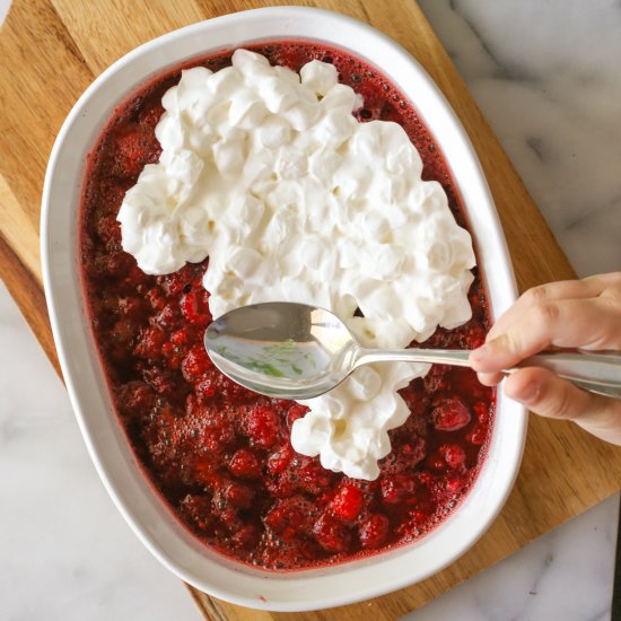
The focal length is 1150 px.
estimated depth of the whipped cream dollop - 52.8 centimeters.
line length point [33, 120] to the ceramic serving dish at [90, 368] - 12.2 centimeters.
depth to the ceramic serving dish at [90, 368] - 55.1 centimeters.
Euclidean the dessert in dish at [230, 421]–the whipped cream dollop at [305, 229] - 9.9 centimeters.
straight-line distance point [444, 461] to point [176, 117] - 20.3 centimeters.
